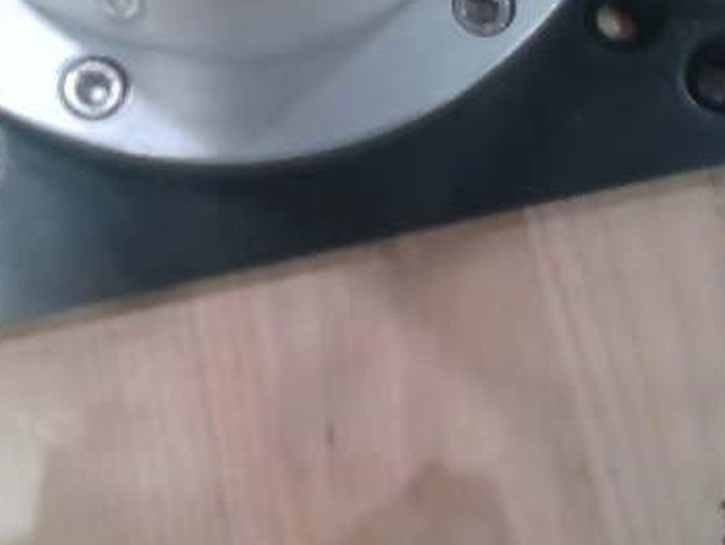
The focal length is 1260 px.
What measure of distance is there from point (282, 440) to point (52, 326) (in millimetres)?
37

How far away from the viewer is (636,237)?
0.19 metres

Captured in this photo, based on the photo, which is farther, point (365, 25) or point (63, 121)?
point (63, 121)

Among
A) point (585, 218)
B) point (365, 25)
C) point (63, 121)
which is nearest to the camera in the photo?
point (365, 25)

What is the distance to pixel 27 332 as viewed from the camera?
0.18 m

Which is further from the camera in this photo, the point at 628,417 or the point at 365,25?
the point at 628,417

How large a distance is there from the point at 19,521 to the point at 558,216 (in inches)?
3.47

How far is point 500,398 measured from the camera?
0.18 m

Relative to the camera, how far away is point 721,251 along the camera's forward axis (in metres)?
0.19

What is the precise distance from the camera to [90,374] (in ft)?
0.60

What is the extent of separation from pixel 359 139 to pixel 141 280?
0.04 metres

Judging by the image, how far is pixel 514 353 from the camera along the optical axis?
18.5 cm

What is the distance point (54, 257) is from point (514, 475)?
7.2 cm

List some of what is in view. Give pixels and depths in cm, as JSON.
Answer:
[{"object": "wooden table", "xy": [425, 415], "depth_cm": 18.4}, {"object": "arm base plate", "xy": [342, 187], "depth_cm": 16.4}]

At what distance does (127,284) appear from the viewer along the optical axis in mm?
180

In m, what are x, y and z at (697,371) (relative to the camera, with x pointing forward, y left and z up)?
(0.185, -0.049, -0.014)

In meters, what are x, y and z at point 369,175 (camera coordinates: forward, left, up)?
(0.164, -0.001, 0.013)

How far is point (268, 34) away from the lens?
126mm
